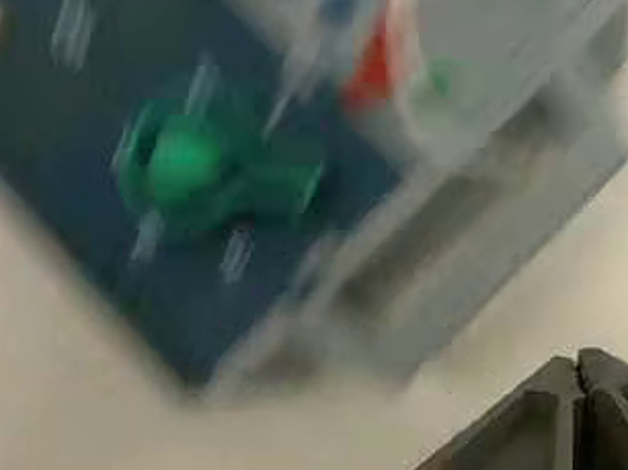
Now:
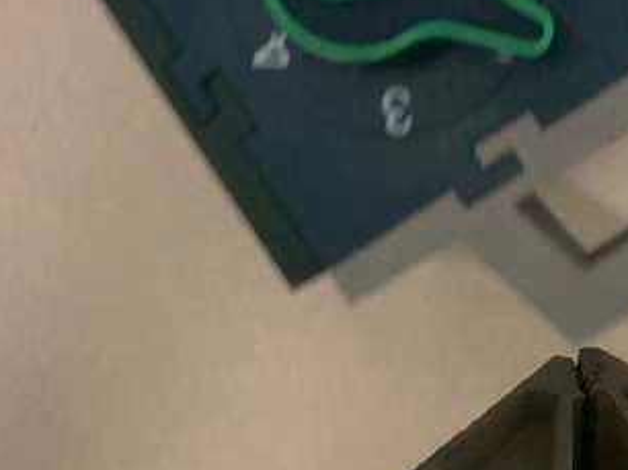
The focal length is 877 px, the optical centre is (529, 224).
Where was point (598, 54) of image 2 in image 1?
[357, 198]
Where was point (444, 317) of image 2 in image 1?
[322, 456]
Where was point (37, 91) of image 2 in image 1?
out of view
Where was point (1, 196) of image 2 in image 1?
out of view
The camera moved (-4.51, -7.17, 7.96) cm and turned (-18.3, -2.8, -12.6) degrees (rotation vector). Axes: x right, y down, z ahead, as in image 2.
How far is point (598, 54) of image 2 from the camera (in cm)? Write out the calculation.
In image 1: (357, 198)
Lens distortion: small
Without the rotation = (357, 198) rotated by (18.3, 2.8, 12.6) degrees = (433, -127)
Disparity in y = -127 − 54 = -181 px
Pixels from centre = -127 − 224 = -351 px
Depth = (focal length × move down − pixels from centre × move ahead) / disparity = (877 × (-7.17) − (-351) × 7.96) / (-181) = (-6288.09 − (-2793.96)) / (-181) = -3494.13 / (-181) = 19.3 cm
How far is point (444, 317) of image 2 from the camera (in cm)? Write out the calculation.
In image 1: (322, 456)
Lens distortion: small
Without the rotation = (322, 456) rotated by (18.3, 2.8, 12.6) degrees = (357, 128)
Disparity in y = 128 − 317 = -189 px
Pixels from centre = 128 − 224 = -96 px
Depth = (focal length × move down − pixels from centre × move ahead) / disparity = (877 × (-7.17) − (-96) × 7.96) / (-189) = (-6288.09 − (-764.16)) / (-189) = -5523.93 / (-189) = 29.2 cm
